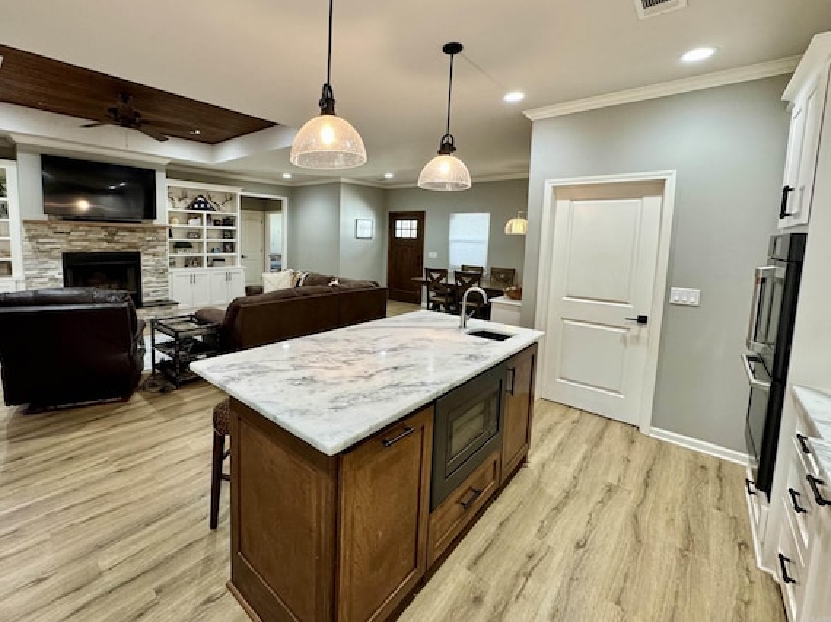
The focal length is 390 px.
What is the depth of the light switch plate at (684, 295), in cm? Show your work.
Endpoints: (669, 295), (700, 298)
Physical size ~ 23.1 cm
Size in the image = sqrt((700 - 669)**2 + (298 - 295)**2) = 31 px
Distance from the camera = focal length * physical size / size in the image = 390 * 23.1 / 31 = 290.6 cm
